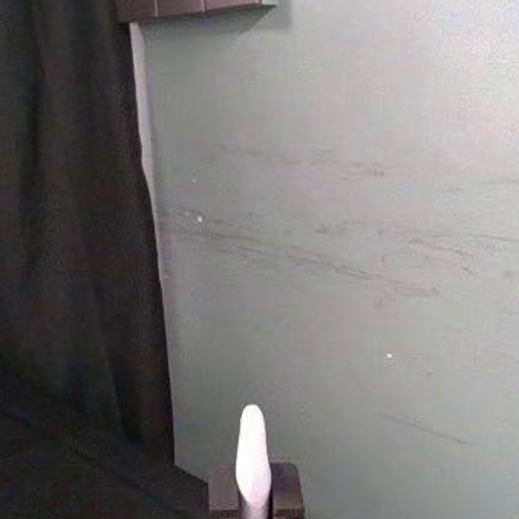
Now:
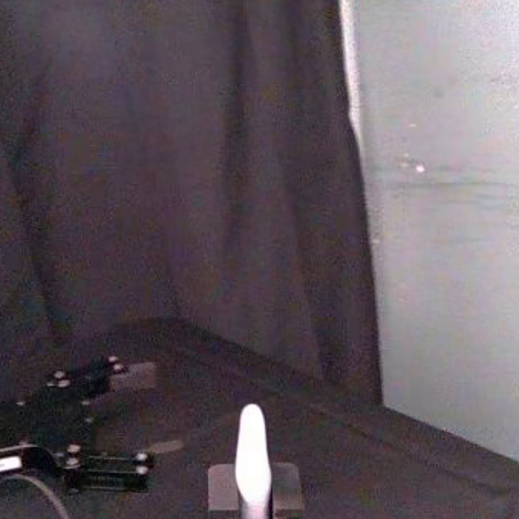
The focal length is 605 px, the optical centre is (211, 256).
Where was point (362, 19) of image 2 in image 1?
[153, 78]
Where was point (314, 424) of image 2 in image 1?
[75, 471]
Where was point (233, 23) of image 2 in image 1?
[29, 73]
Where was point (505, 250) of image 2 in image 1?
[265, 297]
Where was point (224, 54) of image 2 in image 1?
[20, 101]
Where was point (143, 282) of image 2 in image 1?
out of view
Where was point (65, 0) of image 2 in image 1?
out of view
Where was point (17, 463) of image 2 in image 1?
out of view
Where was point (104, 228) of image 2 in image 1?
out of view
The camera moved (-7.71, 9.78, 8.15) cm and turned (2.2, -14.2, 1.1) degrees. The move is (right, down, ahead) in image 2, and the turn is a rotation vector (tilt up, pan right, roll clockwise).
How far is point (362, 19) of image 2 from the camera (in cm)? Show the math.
In image 1: (153, 78)
Lens distortion: small
Without the rotation = (153, 78) rotated by (-2.2, 14.2, -1.1) degrees = (300, 102)
Shift in y = 102 - 19 = 83 px
Pixels from centre = 102 - 256 = -154 px
Depth = (focal length × move down - pixels from centre × move ahead) / shift = (605 × 9.78 - (-154) × 8.15) / 83 = (5916.9 - (-1255.1)) / 83 = 7172 / 83 = 86.4 cm
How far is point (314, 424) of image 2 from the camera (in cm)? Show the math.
In image 1: (75, 471)
Lens distortion: small
Without the rotation = (75, 471) rotated by (-2.2, 14.2, -1.1) degrees = (231, 493)
Shift in x = 231 - 314 = -83 px
Pixels from centre = 231 - 211 = 20 px
Depth = (focal length × move right - pixels from centre × move ahead) / shift = (605 × (-7.71) - 20 × 8.15) / (-83) = (-4664.55 - 163) / (-83) = -4827.55 / (-83) = 58.2 cm
